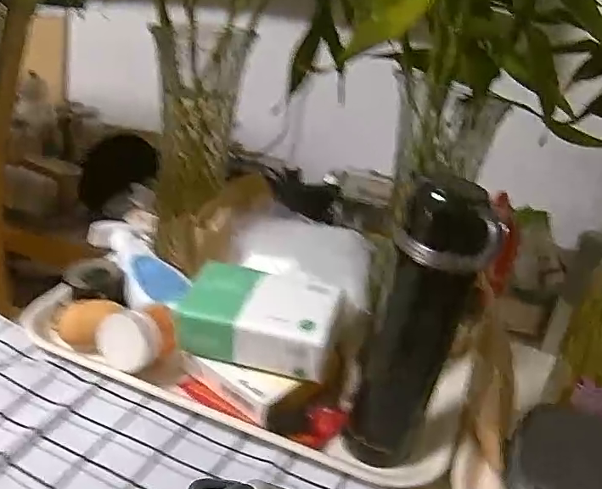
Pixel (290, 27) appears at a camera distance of 1153 mm.
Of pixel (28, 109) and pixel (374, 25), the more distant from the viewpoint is pixel (28, 109).
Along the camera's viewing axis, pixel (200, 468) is 472 mm out.
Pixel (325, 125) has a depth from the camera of 1182 mm.
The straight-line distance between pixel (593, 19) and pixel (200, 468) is 460 mm.
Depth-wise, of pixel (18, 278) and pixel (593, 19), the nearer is pixel (593, 19).
